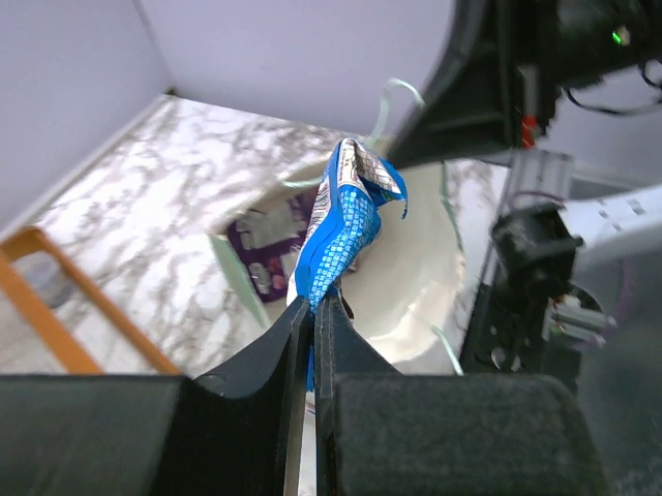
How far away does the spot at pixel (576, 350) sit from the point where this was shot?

18.6 inches

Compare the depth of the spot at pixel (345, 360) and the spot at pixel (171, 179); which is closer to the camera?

the spot at pixel (345, 360)

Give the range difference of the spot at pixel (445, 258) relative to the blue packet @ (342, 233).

9.2 inches

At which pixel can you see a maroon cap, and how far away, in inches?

no maroon cap in view

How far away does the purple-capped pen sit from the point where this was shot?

not in the image

